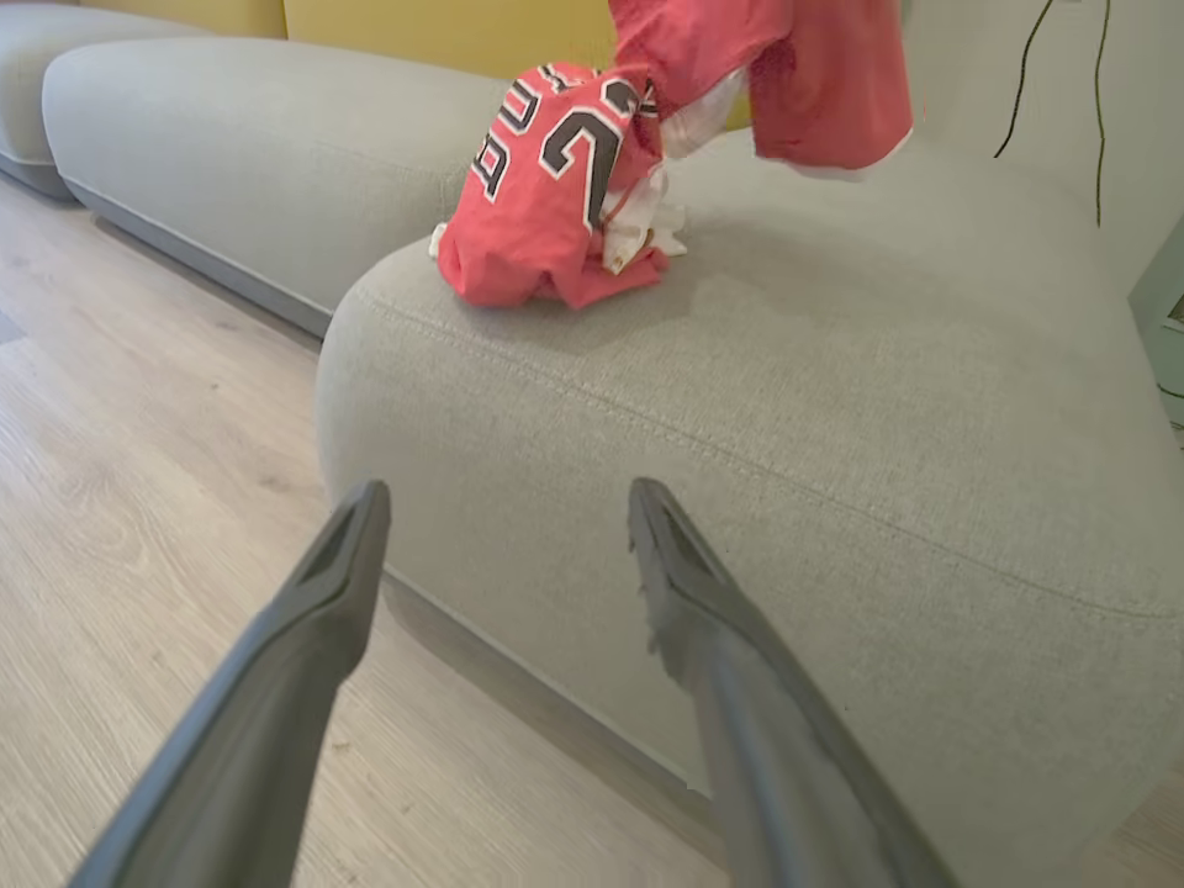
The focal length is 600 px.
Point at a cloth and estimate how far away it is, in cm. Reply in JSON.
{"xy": [817, 47], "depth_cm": 30.4}
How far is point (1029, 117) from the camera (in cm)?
103.9
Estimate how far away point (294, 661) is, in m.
0.07
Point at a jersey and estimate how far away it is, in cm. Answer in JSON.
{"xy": [570, 149], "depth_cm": 31.7}
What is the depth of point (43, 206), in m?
1.40
